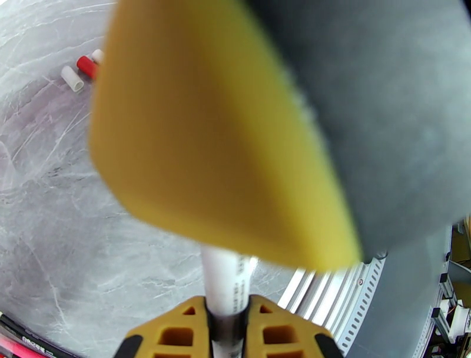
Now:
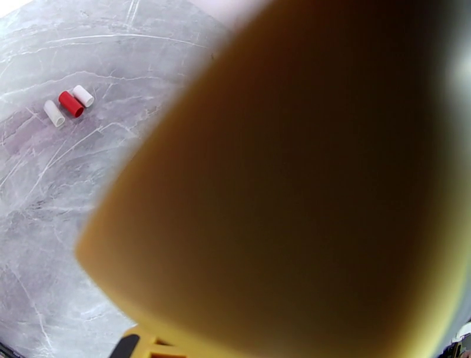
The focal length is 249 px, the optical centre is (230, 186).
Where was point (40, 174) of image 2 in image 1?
[57, 140]
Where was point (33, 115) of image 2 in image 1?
[49, 82]
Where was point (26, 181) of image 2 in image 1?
[42, 148]
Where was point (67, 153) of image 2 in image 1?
[86, 117]
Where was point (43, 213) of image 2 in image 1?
[60, 180]
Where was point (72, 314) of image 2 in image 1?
[89, 286]
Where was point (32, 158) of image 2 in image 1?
[49, 124]
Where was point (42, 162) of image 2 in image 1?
[60, 128]
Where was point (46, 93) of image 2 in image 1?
[63, 60]
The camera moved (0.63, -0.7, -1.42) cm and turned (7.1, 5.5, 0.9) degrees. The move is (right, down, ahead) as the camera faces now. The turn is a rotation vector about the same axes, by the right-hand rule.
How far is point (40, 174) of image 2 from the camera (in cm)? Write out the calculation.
In image 1: (57, 140)
Lens distortion: too large to triangulate
Depth by eye ≈ 20.3 cm
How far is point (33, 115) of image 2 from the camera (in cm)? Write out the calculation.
In image 1: (49, 82)
Lens distortion: too large to triangulate
Depth by eye ≈ 21.4 cm
